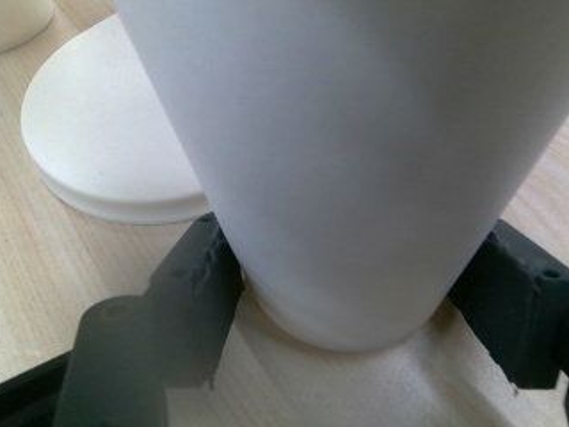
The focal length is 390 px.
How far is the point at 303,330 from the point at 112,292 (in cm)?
5.6

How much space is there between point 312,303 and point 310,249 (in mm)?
16

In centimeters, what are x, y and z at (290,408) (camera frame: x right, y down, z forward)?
(0.2, 4.7, 9.3)

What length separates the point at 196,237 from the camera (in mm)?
84

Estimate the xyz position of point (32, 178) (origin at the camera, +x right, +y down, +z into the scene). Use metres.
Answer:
(-0.084, -0.012, 0.135)

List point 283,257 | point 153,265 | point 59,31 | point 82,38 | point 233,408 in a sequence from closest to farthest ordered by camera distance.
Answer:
1. point 283,257
2. point 233,408
3. point 153,265
4. point 82,38
5. point 59,31

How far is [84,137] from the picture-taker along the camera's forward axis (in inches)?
5.05

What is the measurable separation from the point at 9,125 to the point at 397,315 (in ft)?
0.504

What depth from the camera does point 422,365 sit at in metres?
0.095

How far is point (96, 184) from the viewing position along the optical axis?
0.391 ft

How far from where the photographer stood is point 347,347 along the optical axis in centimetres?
9.8

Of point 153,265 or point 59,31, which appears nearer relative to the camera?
point 153,265

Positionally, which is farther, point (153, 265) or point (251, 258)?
point (153, 265)

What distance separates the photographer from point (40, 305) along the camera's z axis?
4.39 inches

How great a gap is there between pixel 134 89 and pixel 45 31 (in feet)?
0.256

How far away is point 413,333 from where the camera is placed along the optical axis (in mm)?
100

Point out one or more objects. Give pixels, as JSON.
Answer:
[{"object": "cup", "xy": [361, 134]}]

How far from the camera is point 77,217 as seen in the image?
0.126 meters
